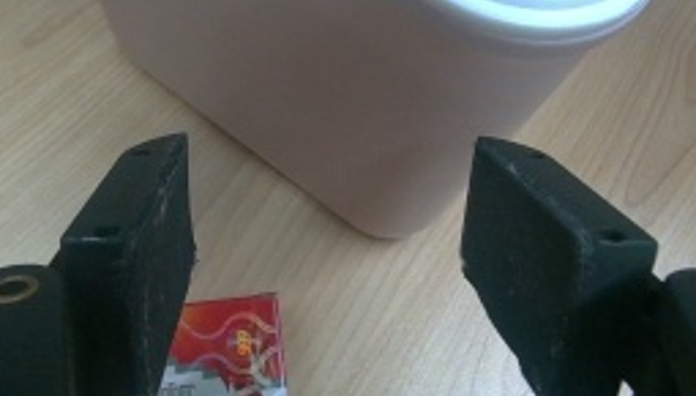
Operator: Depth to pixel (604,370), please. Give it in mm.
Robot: 82 millimetres
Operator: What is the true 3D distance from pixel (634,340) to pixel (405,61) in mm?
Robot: 62 millimetres
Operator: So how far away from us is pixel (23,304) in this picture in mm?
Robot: 63 millimetres
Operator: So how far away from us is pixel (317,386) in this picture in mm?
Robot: 197 millimetres
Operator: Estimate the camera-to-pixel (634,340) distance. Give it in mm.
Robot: 79 millimetres
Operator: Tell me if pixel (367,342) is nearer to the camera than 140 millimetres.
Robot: no
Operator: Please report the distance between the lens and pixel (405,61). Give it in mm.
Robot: 116 millimetres
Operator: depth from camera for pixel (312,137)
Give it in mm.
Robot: 174 millimetres
